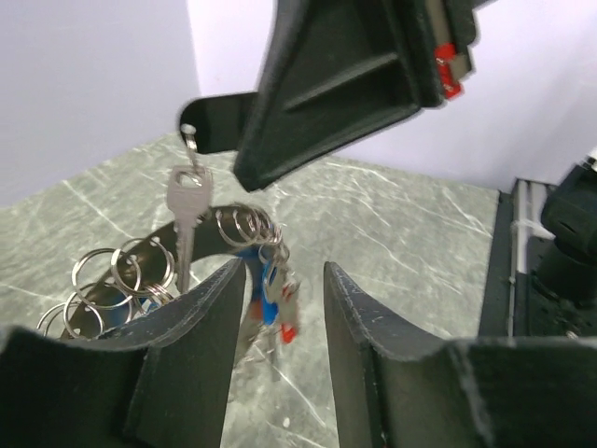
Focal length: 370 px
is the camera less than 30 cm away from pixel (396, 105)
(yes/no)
Yes
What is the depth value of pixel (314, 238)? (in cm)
51.7 cm
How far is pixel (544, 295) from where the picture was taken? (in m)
0.415 m
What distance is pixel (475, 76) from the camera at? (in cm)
60.5 cm
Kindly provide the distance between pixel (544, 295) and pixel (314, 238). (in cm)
28.5 cm
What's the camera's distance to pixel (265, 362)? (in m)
0.354 m
